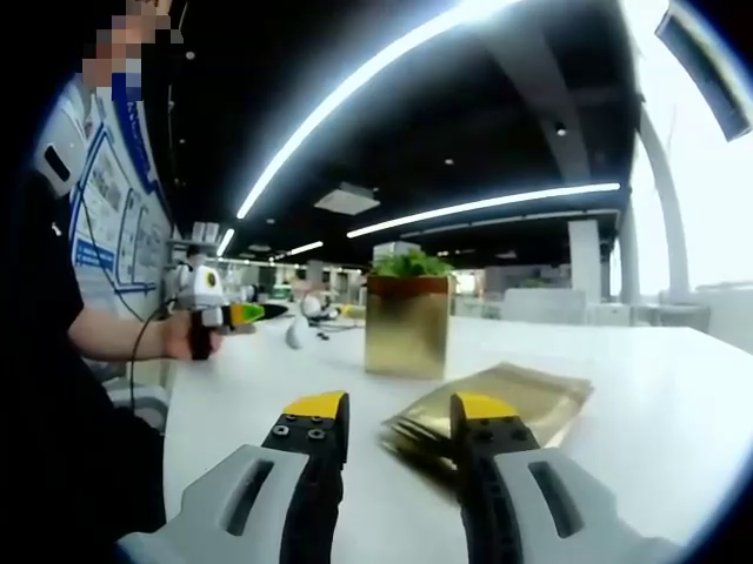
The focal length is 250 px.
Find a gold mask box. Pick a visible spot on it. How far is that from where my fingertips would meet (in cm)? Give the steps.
Where the fingertips would meet: pixel (416, 384), depth ≈ 12.8 cm
Gold mask box: pixel (408, 323), depth ≈ 34.8 cm
Forward = object depth - fingertip depth = 34.8 - 12.8 = 22.0 cm
Right of the fingertips ≈ 0.7 cm
Down from the fingertips ≈ 0.3 cm
Total distance = sqrt(forward^2 + right^2 + down^2) = sqrt(22.0^2 + 0.7^2 + 0.3^2) = 22.0 cm
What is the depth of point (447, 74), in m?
1.723
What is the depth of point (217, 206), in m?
4.314
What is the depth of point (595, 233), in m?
4.428
